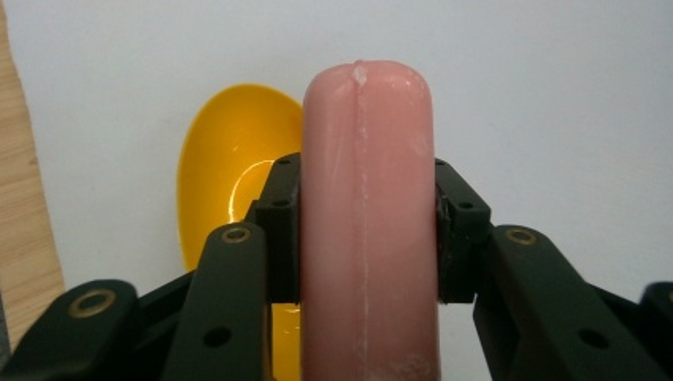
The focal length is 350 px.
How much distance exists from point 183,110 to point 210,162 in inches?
3.03

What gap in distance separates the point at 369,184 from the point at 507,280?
30mm

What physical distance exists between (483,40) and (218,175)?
208mm

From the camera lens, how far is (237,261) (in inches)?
2.48

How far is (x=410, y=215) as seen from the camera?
2.73 inches

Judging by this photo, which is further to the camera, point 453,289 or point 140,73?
point 140,73

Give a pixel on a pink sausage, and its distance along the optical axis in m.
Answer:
[367,197], 0.068 m

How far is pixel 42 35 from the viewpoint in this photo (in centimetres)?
21.8

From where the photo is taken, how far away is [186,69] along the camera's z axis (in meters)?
0.22

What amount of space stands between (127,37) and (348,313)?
0.24m

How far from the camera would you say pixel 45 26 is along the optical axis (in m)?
0.22

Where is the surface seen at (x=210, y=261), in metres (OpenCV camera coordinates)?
(-0.023, 0.013, 0.063)

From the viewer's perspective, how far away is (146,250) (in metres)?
0.18

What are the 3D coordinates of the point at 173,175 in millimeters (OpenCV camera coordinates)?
(-93, -9, 196)

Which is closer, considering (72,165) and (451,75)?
(72,165)

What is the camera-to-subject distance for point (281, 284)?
0.249 ft

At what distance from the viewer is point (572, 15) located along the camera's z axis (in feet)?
0.85

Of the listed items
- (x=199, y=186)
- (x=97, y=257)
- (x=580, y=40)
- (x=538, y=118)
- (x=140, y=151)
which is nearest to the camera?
(x=199, y=186)
